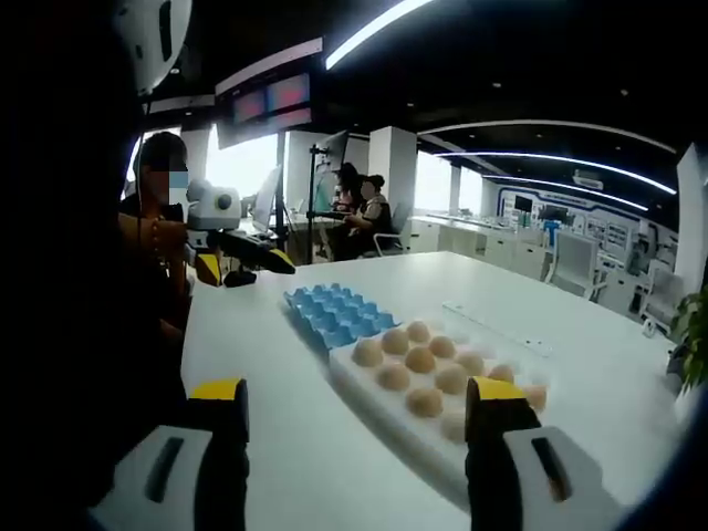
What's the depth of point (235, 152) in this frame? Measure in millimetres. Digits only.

3592

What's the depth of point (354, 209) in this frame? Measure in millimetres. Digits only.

2402

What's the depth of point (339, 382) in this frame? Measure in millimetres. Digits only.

284

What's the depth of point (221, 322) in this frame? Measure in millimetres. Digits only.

400

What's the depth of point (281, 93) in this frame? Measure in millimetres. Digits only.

624

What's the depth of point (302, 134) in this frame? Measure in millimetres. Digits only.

4229

